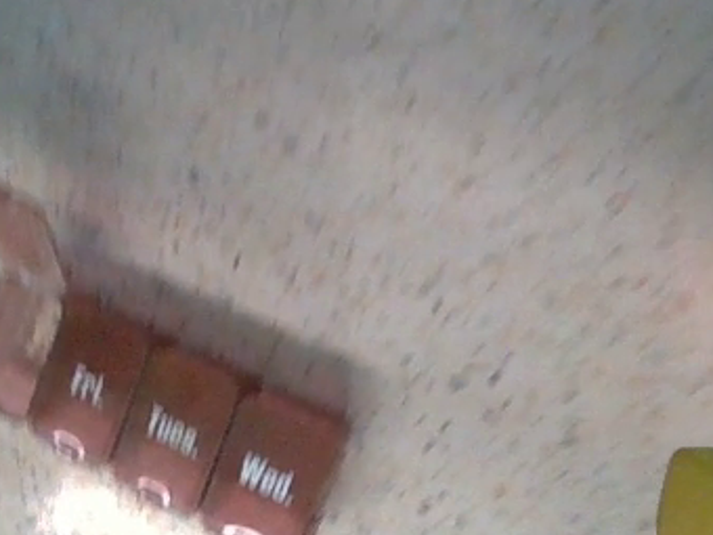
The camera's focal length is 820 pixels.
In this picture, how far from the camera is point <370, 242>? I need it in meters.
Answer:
about 0.233 meters
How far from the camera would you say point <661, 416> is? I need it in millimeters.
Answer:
about 216 millimeters
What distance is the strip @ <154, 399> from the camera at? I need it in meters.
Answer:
about 0.223 meters
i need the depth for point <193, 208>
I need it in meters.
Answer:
about 0.245 meters
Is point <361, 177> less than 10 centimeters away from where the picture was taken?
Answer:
no
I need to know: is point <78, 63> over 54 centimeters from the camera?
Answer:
no
